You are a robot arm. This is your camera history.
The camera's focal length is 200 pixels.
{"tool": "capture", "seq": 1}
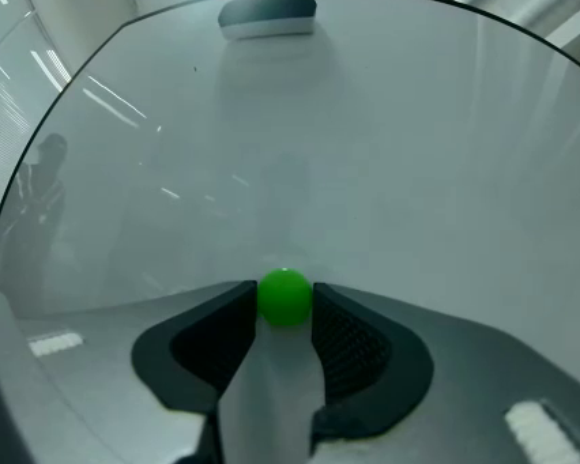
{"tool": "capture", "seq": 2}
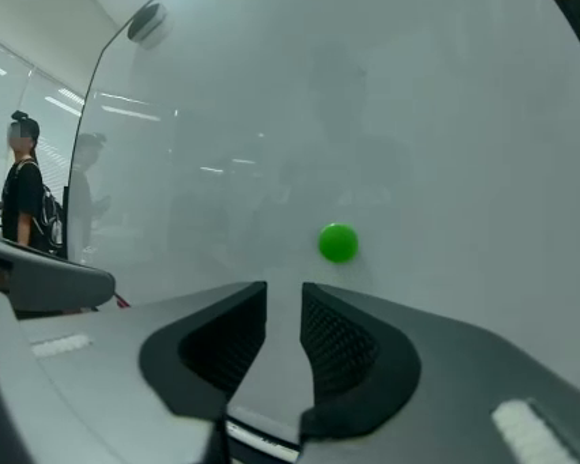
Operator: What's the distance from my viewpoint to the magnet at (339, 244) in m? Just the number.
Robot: 0.158
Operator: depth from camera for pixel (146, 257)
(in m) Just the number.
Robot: 0.276
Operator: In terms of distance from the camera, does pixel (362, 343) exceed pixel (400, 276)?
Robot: No.
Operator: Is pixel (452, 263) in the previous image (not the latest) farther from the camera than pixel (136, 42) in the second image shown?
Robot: No.
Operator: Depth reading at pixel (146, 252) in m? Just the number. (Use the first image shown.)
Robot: 0.136
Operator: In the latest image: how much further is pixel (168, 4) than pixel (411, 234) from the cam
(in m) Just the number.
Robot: 0.106
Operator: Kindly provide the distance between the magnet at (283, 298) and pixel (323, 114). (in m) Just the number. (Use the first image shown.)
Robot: 0.132
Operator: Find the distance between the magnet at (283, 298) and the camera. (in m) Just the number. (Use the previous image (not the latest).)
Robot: 0.119
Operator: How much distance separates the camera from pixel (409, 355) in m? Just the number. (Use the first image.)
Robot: 0.051
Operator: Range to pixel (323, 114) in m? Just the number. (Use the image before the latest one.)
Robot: 0.139
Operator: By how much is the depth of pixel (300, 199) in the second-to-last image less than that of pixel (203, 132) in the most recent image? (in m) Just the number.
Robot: 0.080
